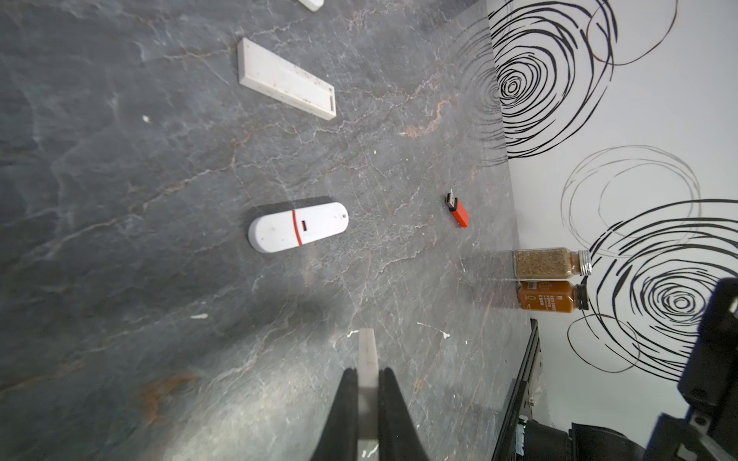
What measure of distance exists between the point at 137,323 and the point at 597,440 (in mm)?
489

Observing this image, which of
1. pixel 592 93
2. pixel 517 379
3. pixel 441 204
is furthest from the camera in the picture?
pixel 592 93

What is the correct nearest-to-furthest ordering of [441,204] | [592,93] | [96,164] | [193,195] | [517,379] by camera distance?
[96,164], [193,195], [441,204], [517,379], [592,93]

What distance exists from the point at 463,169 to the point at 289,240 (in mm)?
286

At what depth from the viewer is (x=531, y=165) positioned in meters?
0.582

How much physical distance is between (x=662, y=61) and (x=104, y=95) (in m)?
0.730

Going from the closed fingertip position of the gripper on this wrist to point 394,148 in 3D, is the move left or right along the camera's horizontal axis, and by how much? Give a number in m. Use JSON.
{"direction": "right", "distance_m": 0.023}

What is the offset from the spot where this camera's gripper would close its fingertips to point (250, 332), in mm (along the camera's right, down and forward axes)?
(-52, -9, 21)

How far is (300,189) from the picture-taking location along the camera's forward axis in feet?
0.471

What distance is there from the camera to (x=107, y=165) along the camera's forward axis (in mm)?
85

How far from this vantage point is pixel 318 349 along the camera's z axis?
0.142 metres

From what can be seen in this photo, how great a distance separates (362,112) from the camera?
0.191 m

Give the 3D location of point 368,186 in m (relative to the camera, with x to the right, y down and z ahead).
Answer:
(0.001, -0.032, 0.188)

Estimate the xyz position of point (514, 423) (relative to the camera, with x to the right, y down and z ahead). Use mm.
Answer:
(221, 265, 384)

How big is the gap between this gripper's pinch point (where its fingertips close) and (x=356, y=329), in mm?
71

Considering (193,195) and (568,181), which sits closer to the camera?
(193,195)

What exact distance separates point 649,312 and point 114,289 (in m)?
0.774

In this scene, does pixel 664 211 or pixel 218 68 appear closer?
pixel 218 68

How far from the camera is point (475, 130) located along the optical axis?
1.309ft

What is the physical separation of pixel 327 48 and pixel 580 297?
1.737 ft

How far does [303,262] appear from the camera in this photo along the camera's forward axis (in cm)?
14.1

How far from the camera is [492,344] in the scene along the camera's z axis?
1.205 feet

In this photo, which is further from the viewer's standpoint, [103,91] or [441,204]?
[441,204]

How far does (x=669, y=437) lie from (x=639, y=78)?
576mm

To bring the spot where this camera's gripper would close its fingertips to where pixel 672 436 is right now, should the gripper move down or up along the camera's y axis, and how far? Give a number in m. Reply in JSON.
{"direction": "down", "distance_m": 0.060}

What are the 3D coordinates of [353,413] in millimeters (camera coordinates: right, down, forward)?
(-4, 47, 71)

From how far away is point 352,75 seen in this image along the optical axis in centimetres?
18.5
